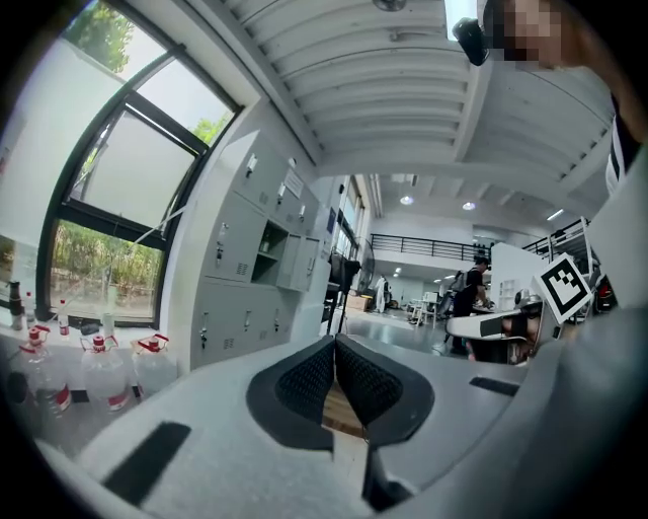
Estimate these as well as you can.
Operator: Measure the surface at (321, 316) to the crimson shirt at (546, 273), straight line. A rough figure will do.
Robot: No crimson shirt in this image
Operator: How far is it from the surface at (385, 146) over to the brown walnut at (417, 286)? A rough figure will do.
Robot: Not in view
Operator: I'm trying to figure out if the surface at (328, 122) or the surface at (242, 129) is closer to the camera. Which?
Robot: The surface at (242, 129)
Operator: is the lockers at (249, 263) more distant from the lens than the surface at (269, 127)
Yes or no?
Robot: No
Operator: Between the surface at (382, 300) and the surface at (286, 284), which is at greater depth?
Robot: The surface at (382, 300)
